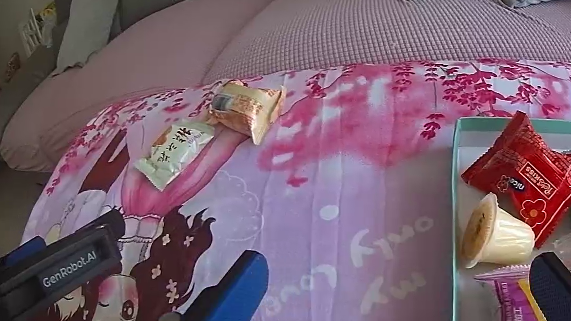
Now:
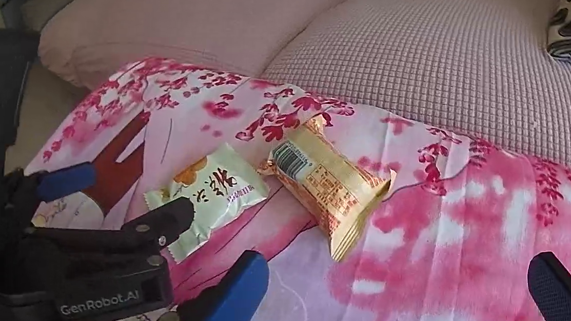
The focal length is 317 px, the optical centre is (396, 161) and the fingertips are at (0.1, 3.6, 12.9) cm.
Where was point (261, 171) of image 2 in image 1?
[208, 121]
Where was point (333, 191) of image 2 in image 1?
[246, 103]
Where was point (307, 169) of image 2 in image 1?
[231, 101]
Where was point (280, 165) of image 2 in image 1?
[216, 107]
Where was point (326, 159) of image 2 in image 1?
[241, 91]
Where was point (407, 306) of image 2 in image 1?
[308, 160]
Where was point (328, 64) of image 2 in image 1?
[243, 61]
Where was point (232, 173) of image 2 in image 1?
[189, 128]
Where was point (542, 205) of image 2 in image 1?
[396, 81]
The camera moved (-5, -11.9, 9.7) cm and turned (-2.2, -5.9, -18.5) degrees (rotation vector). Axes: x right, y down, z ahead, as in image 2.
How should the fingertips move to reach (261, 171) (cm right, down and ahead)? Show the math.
Match in image 1: (208, 121)
Lens distortion: too large to triangulate
Depth: about 21.5 cm
Right of the camera: about -9.7 cm
Down from the camera: about 0.7 cm
From the fingertips = (right, down, depth) - fingertips = (-9.7, 0.7, 21.5) - (0.1, 3.6, 12.9) = (-9.8, -2.9, 8.6) cm
Would the fingertips close on that exact spot? no
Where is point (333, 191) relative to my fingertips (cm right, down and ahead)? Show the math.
Match in image 1: (246, 103)
Lens distortion: too large to triangulate
Depth: about 18.2 cm
Right of the camera = (x - centre x) * depth / focal length = (333 - 396) * 18.2 / 317 = -3.6 cm
Down from the camera = (y - centre y) * depth / focal length = (191 - 161) * 18.2 / 317 = 1.7 cm
From the fingertips = (right, down, depth) - fingertips = (-3.6, 1.7, 18.2) - (0.1, 3.6, 12.9) = (-3.7, -1.9, 5.3) cm
Would the fingertips close on that exact spot? no
